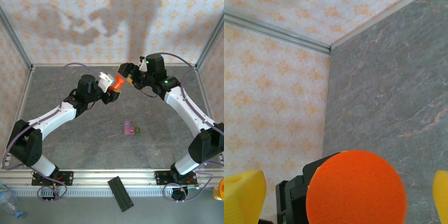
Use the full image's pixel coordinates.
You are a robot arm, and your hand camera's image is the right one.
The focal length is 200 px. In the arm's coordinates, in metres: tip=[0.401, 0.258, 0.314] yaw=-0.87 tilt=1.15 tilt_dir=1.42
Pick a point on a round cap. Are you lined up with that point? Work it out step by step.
Round cap: pixel (356, 191)
Going straight down, the gripper lands at: (375, 178)
Gap right in the image ~ -0.005 m
Gap up in the image ~ -0.005 m
Image right, in the arm's axes = (cos(yaw), sin(yaw)) = (cos(-0.87), sin(-0.87)) = (0.645, -0.764)
Image up, in the arm's axes = (-sin(yaw), cos(yaw)) = (0.764, 0.645)
Move = gap right * image right + gap up * image up = -0.005 * (0.645, -0.764) + (-0.005) * (0.764, 0.645) = (-0.007, 0.001) m
Target = tip + move = (0.401, 0.258) + (-0.007, 0.001) = (0.394, 0.259) m
Length of the move = sqrt((-0.007)**2 + 0.001**2) = 0.007 m
Lined up (within 0.02 m)? 0.007 < 0.02, so yes
